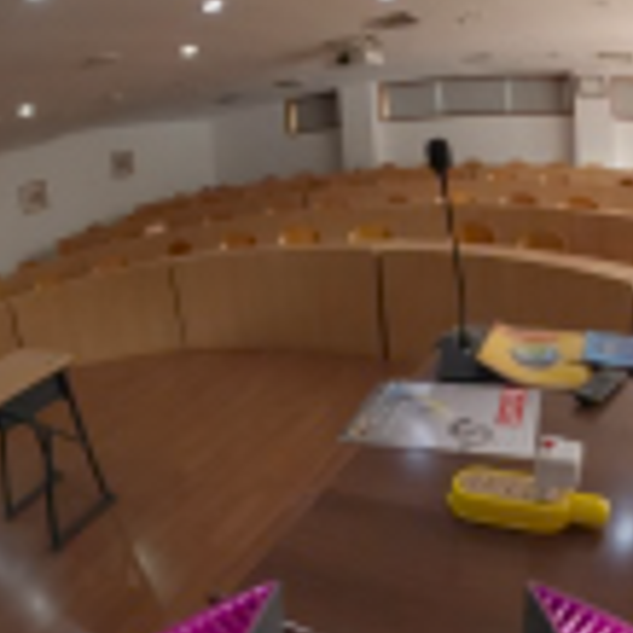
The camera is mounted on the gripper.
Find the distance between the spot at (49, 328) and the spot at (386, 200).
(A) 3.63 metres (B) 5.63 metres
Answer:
A
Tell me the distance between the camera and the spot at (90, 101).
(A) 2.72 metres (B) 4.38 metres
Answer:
B
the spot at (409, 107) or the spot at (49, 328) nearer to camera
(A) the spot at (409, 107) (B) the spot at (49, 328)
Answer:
B
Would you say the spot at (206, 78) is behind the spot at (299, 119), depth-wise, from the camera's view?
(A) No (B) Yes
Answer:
A
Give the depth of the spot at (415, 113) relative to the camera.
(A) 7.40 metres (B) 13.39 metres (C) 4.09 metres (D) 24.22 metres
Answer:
A
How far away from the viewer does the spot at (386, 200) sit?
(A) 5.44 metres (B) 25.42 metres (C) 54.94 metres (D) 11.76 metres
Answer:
A
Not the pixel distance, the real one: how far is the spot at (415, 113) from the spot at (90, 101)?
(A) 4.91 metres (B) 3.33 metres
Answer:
A
